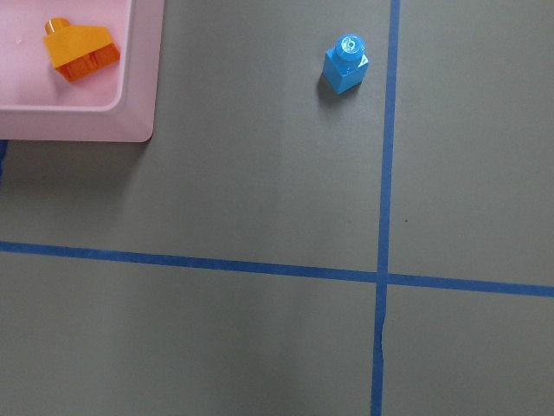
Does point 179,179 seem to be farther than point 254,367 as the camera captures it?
Yes

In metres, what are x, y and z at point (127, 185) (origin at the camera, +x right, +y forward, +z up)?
(-0.151, 0.403, 0.021)

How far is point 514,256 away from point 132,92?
38.1cm

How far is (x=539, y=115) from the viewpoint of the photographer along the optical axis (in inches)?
15.93

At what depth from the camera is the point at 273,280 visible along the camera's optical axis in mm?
383

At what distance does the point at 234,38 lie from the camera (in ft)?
1.406

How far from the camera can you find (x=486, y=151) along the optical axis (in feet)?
1.311

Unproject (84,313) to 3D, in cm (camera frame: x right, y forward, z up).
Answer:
(-18.5, 38.2, -10.2)

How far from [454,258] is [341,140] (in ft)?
0.517

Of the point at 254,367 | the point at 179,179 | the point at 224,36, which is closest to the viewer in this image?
the point at 254,367

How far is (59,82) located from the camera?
42.3 cm

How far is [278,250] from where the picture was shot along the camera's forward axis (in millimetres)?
388

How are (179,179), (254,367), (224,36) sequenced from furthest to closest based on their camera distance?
1. (224,36)
2. (179,179)
3. (254,367)

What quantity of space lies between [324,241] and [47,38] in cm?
34.0

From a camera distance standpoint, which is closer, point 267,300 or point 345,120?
point 267,300

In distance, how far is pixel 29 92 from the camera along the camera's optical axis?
0.422 metres

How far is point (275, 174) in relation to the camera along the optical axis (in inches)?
15.79

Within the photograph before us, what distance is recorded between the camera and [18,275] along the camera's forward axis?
1.279ft

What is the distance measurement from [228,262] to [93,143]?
0.187m

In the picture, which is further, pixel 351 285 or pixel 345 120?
pixel 345 120

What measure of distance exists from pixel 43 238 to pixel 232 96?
0.236 metres

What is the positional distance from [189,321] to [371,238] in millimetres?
191

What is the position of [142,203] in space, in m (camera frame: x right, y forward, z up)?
(-0.135, 0.399, 0.003)
